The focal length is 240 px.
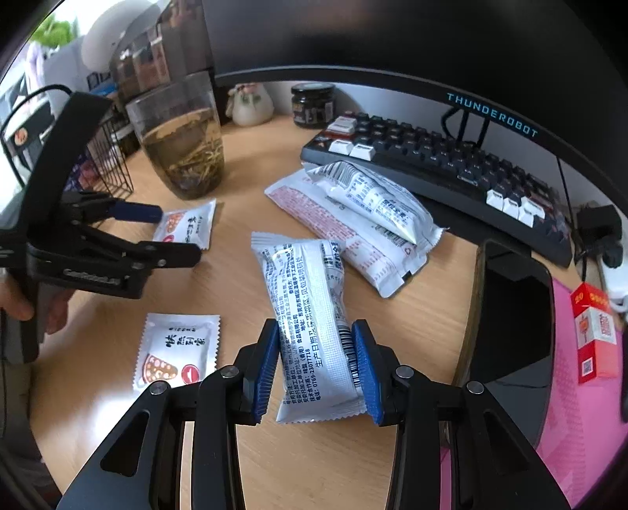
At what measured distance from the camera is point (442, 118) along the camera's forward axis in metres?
0.20

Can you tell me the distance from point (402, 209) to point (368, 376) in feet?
0.36

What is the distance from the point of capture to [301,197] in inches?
7.90

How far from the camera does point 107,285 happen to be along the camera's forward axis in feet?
0.32

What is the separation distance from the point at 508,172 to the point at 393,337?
0.23 m

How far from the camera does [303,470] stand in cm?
9.0

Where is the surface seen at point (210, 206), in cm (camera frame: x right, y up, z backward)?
(-9.8, 5.4, -21.1)

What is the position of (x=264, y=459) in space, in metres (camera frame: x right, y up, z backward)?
(-0.025, -0.102, -0.094)

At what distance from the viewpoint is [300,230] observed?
0.19 metres

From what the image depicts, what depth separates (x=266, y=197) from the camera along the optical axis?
21.7 cm

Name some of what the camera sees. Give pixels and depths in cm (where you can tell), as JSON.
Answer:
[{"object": "dark keyboard", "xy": [440, 165], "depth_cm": 19.6}, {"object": "red box", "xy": [595, 337]}, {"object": "phone", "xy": [506, 314], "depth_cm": 11.6}, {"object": "small jar", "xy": [312, 104], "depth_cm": 28.4}, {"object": "white snack packet", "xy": [310, 314], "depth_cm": 11.6}]

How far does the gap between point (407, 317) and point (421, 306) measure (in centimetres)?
1.3

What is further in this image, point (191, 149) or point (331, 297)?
point (191, 149)

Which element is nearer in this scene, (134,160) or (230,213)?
(230,213)

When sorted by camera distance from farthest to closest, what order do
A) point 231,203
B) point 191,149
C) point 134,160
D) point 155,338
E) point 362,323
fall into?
point 134,160, point 231,203, point 191,149, point 155,338, point 362,323

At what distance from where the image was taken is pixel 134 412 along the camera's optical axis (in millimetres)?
50

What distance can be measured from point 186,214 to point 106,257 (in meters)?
0.12

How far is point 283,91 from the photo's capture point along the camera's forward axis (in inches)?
12.96
